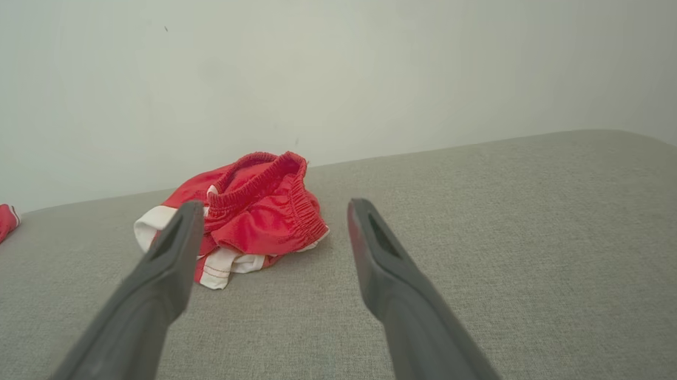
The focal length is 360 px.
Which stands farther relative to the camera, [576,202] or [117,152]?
[117,152]

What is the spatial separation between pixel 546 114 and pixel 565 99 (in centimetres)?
3.4

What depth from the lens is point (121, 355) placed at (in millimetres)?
58

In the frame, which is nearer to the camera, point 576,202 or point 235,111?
point 576,202

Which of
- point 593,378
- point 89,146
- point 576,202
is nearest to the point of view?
point 593,378

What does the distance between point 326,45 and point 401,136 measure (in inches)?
8.25

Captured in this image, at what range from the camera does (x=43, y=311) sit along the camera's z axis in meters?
0.308

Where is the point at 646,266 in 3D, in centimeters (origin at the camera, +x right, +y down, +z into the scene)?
(21.4, 5.3, 27.3)

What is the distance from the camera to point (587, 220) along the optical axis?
0.326 meters

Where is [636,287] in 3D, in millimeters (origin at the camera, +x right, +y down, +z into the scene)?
(196, 65, 257)

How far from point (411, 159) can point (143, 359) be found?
0.461m

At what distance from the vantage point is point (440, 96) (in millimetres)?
650

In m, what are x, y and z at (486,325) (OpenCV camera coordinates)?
(0.096, 0.089, 0.245)

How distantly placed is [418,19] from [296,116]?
0.255 meters

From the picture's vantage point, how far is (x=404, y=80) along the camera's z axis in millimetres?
642

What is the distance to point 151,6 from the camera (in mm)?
604

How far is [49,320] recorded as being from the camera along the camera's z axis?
0.294m

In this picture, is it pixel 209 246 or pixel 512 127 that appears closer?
pixel 209 246

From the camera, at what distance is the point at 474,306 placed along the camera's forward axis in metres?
0.260

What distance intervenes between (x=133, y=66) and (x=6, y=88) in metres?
0.317

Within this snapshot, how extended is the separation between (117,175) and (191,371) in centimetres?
65.9

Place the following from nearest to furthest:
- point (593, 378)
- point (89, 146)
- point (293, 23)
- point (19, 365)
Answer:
point (593, 378) < point (19, 365) < point (293, 23) < point (89, 146)

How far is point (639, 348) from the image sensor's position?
0.725ft
